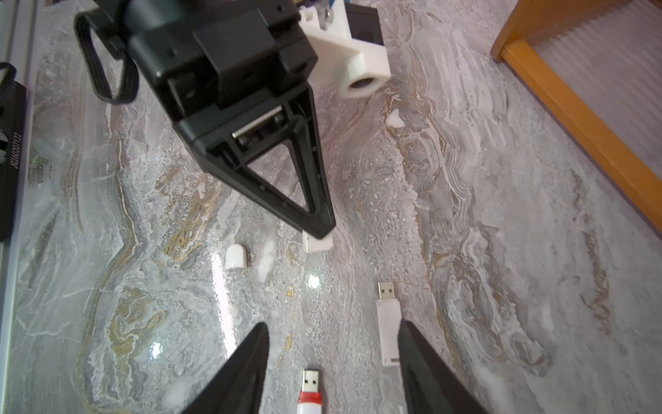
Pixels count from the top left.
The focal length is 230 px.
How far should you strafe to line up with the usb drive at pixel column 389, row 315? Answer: Right: 4.3 cm.
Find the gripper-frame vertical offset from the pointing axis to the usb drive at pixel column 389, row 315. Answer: Down: 6.2 cm.
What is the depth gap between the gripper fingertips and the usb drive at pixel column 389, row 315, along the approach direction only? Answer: 6.0 cm.
